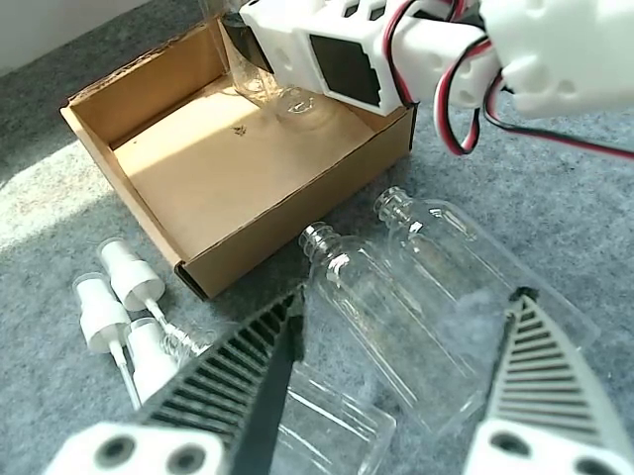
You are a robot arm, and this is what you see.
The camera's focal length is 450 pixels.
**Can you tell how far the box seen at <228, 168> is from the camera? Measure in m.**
Approx. 0.284 m

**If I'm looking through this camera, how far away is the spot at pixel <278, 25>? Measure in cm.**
Approx. 19.1 cm

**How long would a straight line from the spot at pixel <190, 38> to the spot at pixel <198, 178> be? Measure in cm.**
Approx. 9.7 cm

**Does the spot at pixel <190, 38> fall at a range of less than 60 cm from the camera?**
Yes

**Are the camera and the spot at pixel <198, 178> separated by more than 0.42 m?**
No

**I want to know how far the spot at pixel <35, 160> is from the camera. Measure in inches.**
Approx. 12.4 in

